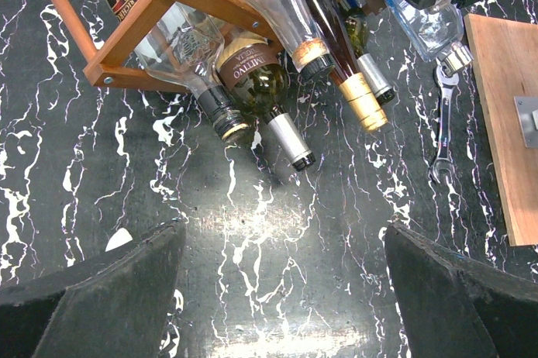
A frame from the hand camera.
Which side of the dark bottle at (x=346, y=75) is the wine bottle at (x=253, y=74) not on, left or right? Right.
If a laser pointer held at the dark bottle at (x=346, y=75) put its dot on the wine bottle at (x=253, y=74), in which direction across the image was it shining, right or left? Left.
